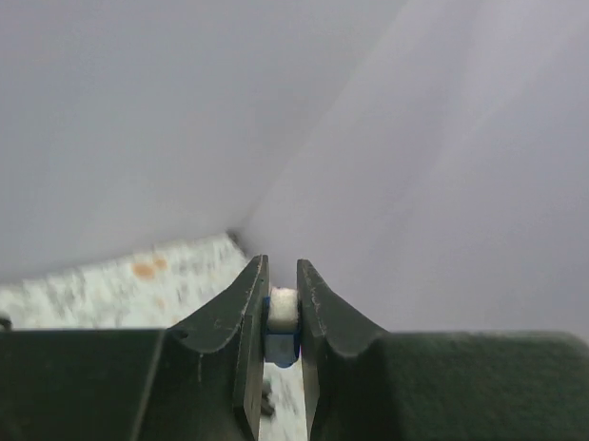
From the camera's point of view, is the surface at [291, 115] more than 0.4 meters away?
yes
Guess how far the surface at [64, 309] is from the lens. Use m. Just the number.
0.519
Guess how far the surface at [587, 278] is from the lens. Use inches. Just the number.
22.7
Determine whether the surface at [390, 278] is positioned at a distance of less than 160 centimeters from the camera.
yes
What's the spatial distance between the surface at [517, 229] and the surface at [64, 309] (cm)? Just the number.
71.5
